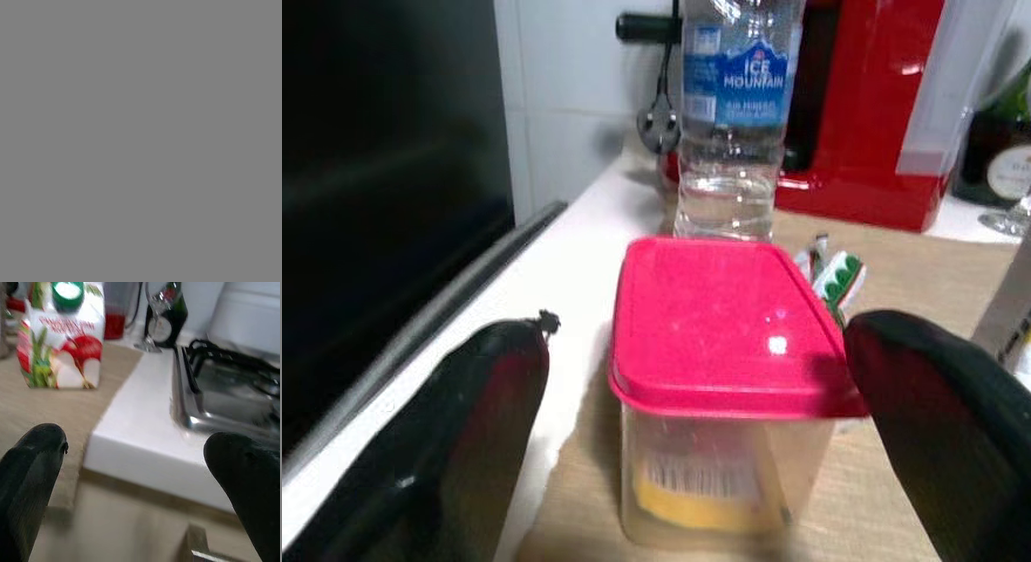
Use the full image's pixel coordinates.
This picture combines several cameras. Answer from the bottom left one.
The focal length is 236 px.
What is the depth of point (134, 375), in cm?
31.8
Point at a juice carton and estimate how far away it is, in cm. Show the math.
Location: (65, 347)
Edge pixels: (17, 335), (103, 335)
Size in the image = 103 - 17 = 86 px
True size ≈ 8.3 cm
Depth = focal length × true size / size in the image = 236 × 8.3 / 86 = 22.8 cm
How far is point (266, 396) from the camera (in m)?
0.32
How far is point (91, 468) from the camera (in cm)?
18.7
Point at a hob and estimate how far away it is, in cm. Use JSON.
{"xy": [249, 381], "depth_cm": 35.2}
